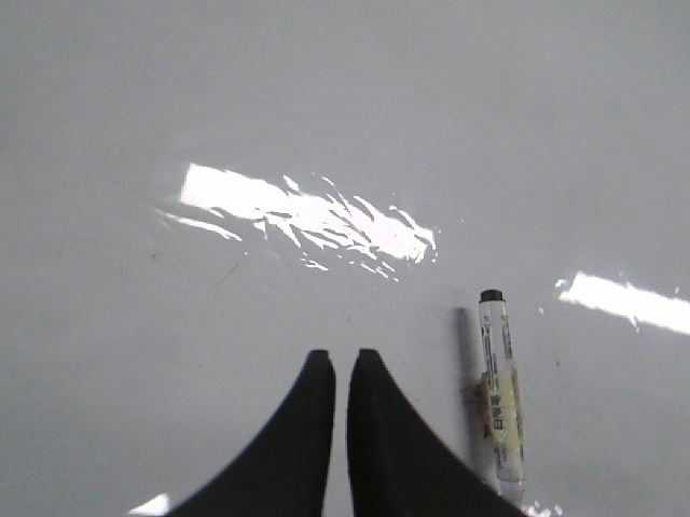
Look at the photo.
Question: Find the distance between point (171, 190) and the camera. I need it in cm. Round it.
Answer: 29 cm

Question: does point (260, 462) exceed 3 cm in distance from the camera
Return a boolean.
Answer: True

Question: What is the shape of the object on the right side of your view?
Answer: It is long and thin, like a slim cylinder.

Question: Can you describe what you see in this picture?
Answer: I see a shiny grey surface with bright reflections, a marker-like object with a black end on the right, and the dark fingers of my gripper at the bottom.

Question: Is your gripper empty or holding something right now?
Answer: My gripper looks empty.

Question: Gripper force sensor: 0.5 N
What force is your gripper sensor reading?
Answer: My gripper force sensor reads 0.5 N.

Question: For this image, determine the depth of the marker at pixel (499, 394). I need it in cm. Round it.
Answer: 31 cm

